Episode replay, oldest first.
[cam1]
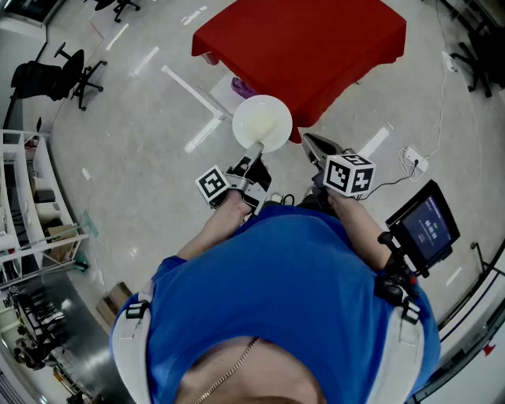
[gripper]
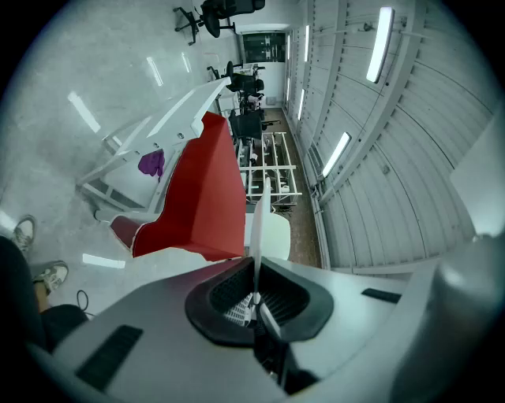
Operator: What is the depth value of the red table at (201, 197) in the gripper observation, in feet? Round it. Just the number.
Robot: 1
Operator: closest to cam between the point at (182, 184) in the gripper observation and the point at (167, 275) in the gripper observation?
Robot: point at (182, 184) in the gripper observation
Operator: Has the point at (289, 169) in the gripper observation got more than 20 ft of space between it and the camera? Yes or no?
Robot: no
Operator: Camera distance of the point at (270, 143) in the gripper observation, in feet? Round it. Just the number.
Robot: 14
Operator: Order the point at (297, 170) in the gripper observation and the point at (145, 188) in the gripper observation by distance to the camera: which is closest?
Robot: point at (145, 188) in the gripper observation
